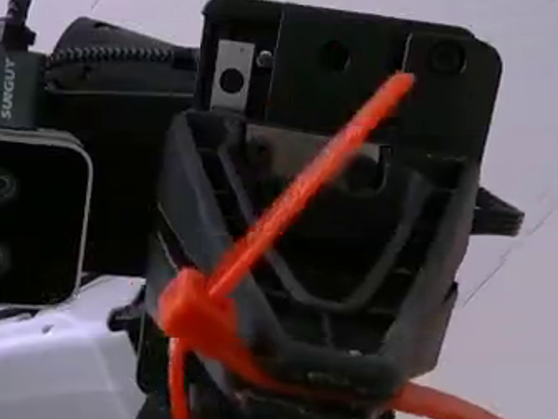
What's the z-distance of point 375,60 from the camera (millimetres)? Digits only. 151
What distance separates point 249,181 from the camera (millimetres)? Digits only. 127
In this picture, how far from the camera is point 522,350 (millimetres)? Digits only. 714
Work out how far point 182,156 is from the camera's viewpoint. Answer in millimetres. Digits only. 125
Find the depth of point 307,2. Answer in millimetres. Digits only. 790
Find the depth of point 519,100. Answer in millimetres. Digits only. 833
